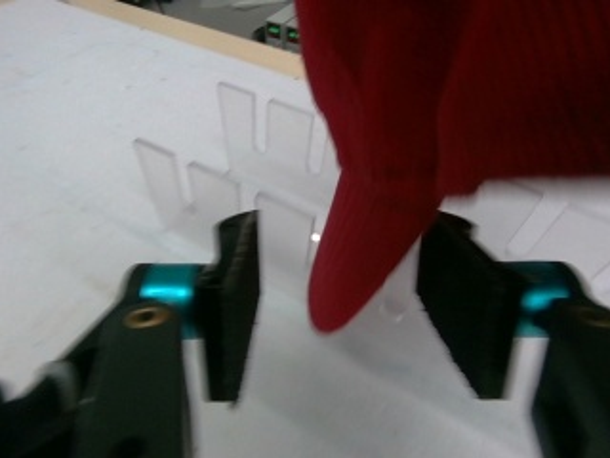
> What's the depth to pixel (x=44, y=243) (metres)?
0.244 metres
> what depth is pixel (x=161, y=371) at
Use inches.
2.2 inches
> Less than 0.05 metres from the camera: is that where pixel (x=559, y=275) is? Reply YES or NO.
NO
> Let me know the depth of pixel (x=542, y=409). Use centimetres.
7.2 centimetres
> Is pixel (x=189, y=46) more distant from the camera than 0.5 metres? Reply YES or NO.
NO
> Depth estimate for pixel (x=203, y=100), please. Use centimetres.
34.8 centimetres
